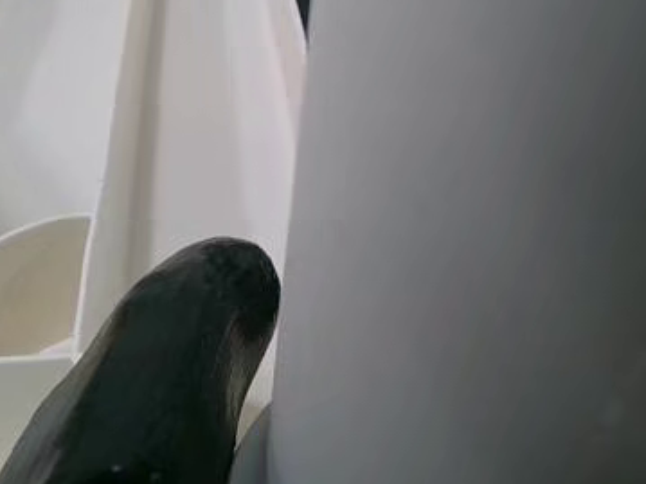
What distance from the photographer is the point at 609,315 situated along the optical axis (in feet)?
0.176

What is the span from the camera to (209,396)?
6.6cm

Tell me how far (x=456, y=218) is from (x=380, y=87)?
11mm

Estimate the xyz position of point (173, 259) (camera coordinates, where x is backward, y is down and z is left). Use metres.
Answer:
(-0.085, 0.002, 0.017)

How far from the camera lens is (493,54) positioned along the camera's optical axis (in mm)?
47

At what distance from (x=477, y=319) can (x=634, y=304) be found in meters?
0.011

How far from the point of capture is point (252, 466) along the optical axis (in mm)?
69

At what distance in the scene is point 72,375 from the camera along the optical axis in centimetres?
6.8

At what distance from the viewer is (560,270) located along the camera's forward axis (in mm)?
52

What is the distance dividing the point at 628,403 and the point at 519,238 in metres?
0.017

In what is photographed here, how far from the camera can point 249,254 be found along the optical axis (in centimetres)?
8.7

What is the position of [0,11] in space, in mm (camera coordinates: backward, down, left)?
(-284, -92, 128)

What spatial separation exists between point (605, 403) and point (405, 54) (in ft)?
0.104

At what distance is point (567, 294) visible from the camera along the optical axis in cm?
5.3

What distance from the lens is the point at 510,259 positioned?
5.3 centimetres

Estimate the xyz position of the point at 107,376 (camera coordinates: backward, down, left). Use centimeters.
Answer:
(-6.3, 1.1, 1.8)

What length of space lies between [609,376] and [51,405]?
46 millimetres
